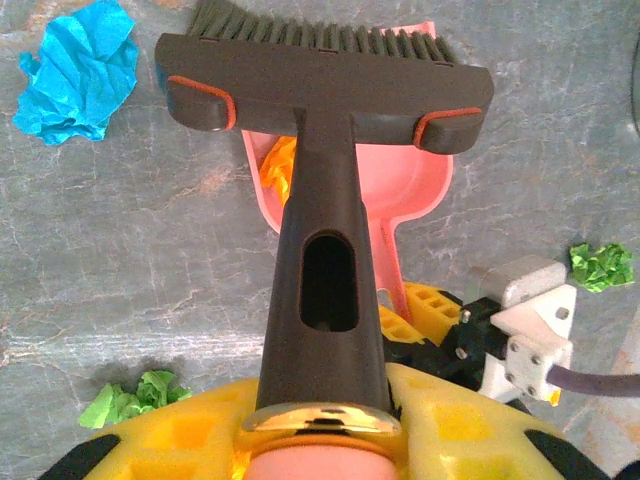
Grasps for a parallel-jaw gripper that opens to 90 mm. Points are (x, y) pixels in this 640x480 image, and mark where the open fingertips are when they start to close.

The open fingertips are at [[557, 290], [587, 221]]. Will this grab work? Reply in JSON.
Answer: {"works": false, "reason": "slips"}

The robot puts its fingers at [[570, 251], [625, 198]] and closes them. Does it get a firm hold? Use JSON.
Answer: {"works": false, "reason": "misses"}

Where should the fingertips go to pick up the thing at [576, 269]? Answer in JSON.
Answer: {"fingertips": [[578, 296], [608, 230]]}

